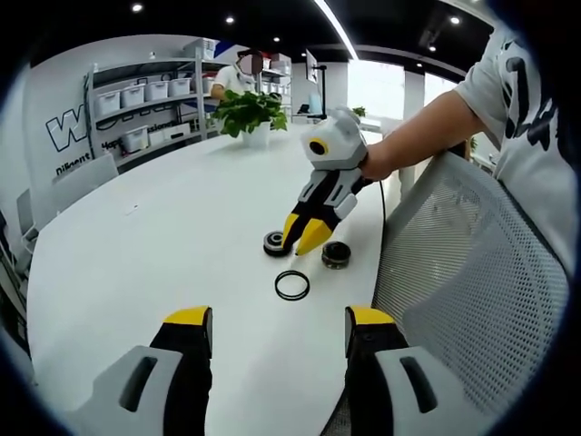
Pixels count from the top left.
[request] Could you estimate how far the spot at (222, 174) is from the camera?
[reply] Looking through the camera, the spot at (222, 174) is about 0.579 metres away.
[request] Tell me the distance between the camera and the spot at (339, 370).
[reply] The spot at (339, 370) has a depth from the camera of 0.144 metres.
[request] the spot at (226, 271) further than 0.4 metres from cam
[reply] no
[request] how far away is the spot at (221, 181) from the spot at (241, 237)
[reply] The spot at (241, 237) and the spot at (221, 181) are 0.285 metres apart.
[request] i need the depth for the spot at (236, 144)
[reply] The distance between the lens and the spot at (236, 144) is 0.971 metres.
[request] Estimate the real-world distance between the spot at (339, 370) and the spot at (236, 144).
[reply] The actual distance between the spot at (339, 370) and the spot at (236, 144) is close to 1.055 metres.
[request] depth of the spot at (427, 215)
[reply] From the viewpoint of this photo, the spot at (427, 215) is 0.254 metres away.
